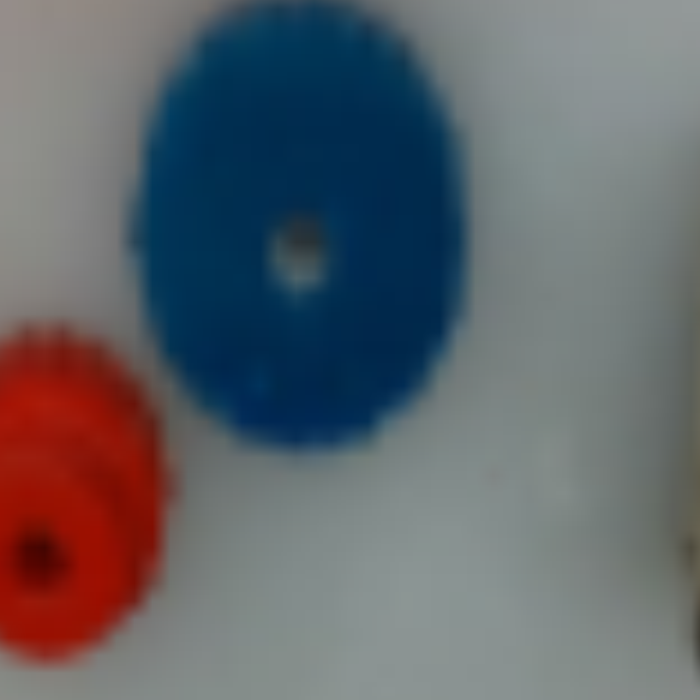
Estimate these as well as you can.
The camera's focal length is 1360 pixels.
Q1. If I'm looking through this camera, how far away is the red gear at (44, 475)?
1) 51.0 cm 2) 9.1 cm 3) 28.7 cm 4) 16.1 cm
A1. 3)

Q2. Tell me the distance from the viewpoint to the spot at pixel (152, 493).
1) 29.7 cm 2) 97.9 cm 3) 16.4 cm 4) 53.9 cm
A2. 1)

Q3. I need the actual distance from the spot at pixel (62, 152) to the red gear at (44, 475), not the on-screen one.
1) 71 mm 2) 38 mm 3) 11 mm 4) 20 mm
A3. 1)

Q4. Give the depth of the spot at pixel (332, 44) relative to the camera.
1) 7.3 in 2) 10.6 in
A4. 2)

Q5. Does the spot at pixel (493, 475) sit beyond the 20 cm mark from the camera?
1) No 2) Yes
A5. 2)

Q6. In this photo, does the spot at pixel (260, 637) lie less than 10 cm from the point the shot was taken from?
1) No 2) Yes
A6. 1)

